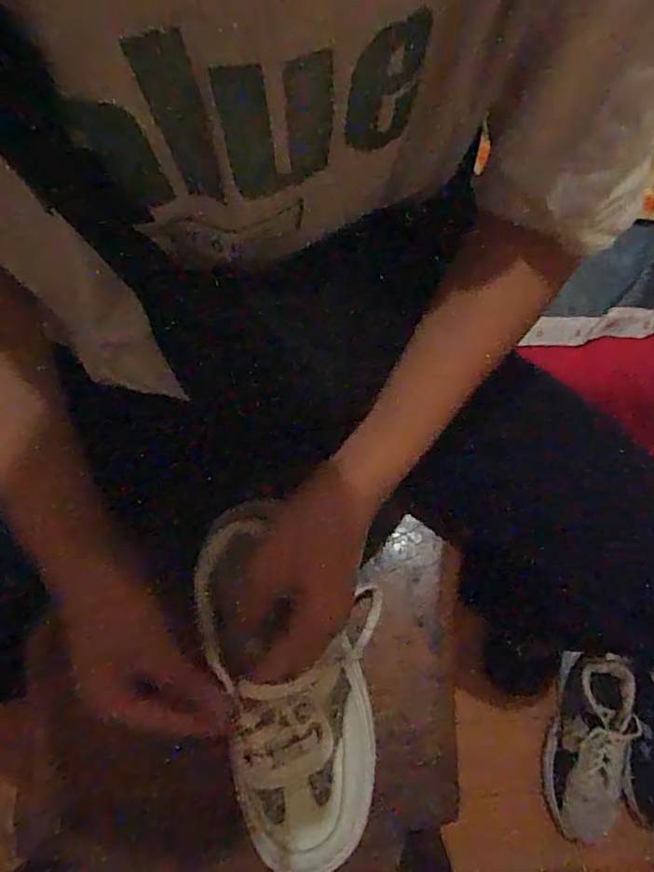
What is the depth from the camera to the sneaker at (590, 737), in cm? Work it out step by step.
Opposite edges: (611, 655), (566, 839)
Physical size across the view ≈ 27.7 cm
Apparent size = sqrt((611 - 566)^2 + (839 - 655)^2) = 189 px
Focal length ≈ 560 px
Distance = focal length * physical size / apparent size = 560 * 27.7 / 189 = 82.1 cm
